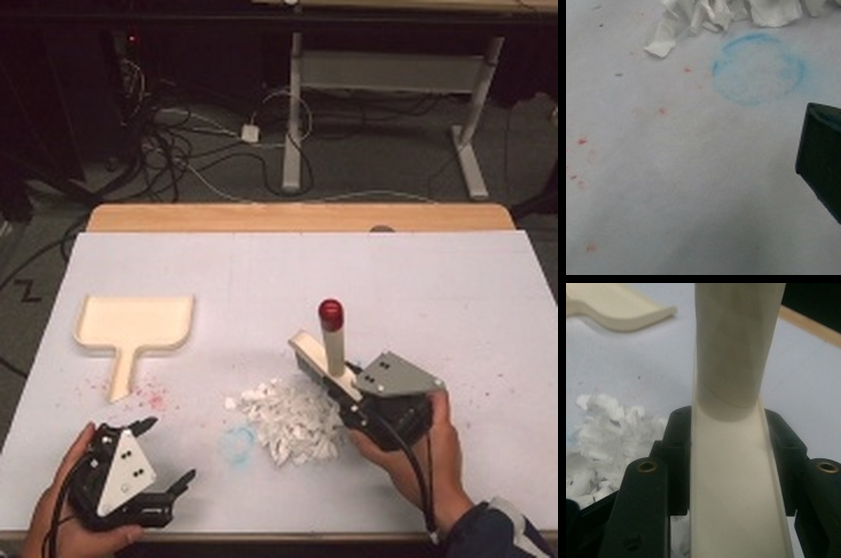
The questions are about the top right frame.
If I'm looking through this camera, how far away is the surface at 572,8?
Options: 51 cm | 107 cm | 24 cm
Answer: 24 cm
Camera-to-surface at 651,122 range?
Options: 16 cm | 8 cm
Answer: 16 cm
Please tell me whether the surface at 598,260 or the surface at 568,39 is farther from the camera.
Options: the surface at 568,39 | the surface at 598,260
Answer: the surface at 568,39
Which has the larger depth value, the surface at 592,51 or the surface at 749,235?
Options: the surface at 749,235 | the surface at 592,51
Answer: the surface at 592,51
How far does the surface at 770,165 lie from the point of view of this shot?
Options: 14 cm | 21 cm | 31 cm
Answer: 14 cm
